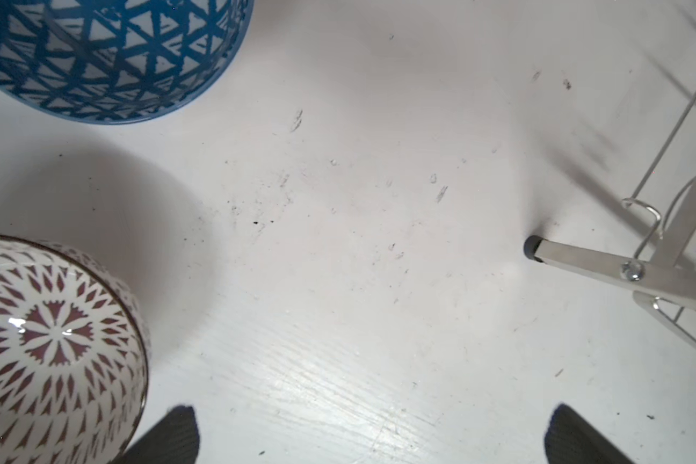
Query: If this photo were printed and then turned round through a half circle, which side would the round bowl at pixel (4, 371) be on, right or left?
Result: Right.
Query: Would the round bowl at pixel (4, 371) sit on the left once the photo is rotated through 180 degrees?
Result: No.
